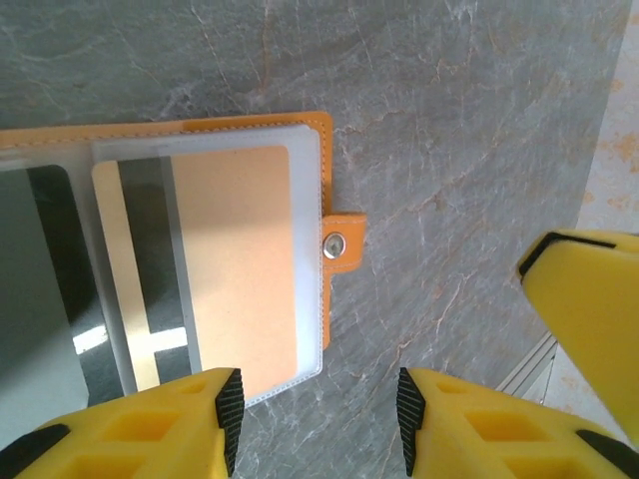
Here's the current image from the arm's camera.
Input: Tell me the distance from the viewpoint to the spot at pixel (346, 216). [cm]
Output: approx. 14.7 centimetres
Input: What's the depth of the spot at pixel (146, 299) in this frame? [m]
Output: approx. 0.108 metres
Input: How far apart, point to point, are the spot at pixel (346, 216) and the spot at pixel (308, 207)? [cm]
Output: approx. 1.8 centimetres
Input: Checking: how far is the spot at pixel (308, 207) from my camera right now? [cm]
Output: approx. 13.8 centimetres
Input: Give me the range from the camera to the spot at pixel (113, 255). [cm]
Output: approx. 10.0 centimetres
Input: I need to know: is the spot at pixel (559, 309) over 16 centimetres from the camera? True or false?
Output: false
